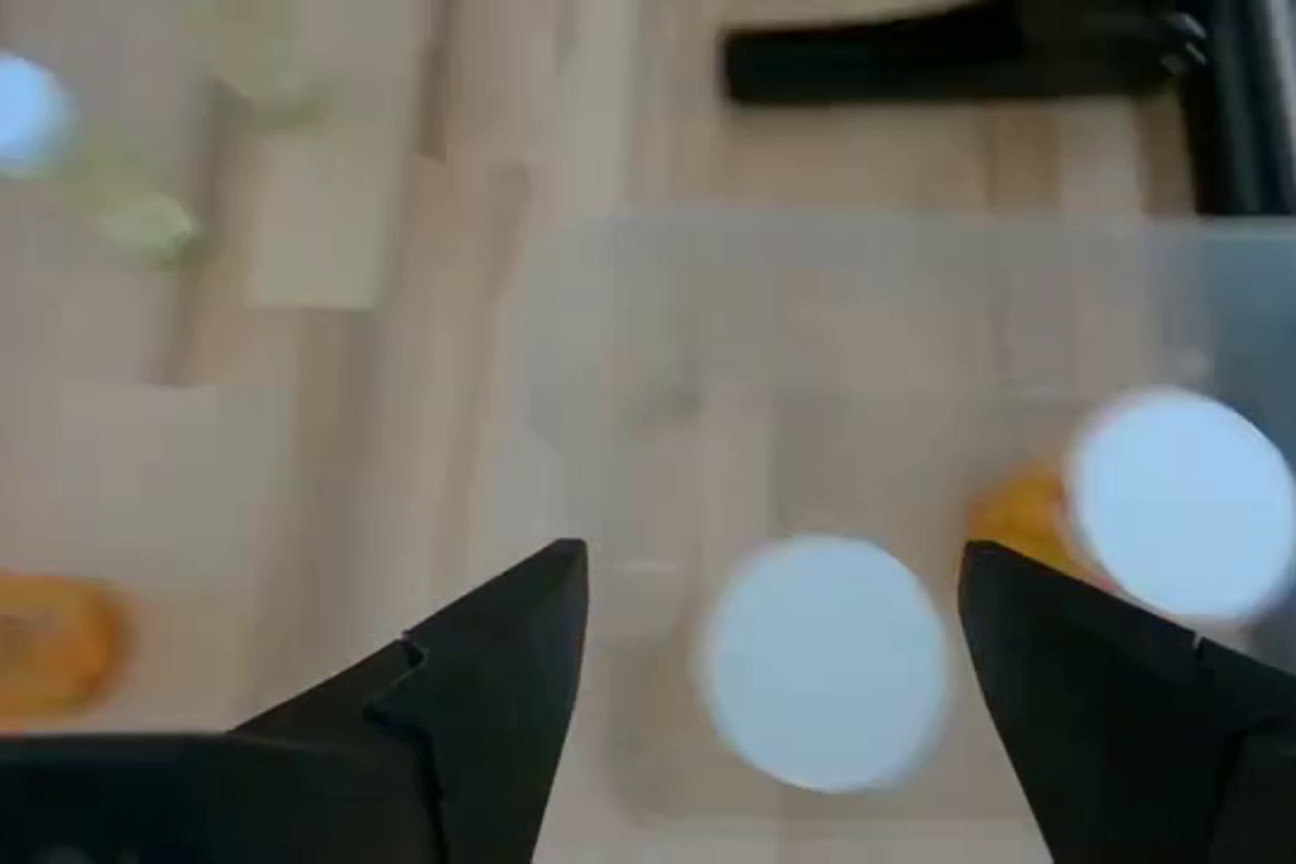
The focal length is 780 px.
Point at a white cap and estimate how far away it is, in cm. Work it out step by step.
Position in the image: (1186, 505)
Endpoints: (1097, 417), (1279, 599)
Size in pixels = sqrt((1279 - 1097)^2 + (599 - 417)^2) = 257 px
True size: about 4.6 cm
Distance = focal length * true size / size in pixels = 780 * 4.6 / 257 = 14.0 cm
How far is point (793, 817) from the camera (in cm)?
19.8
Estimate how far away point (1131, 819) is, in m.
0.071
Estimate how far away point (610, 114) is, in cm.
24.8
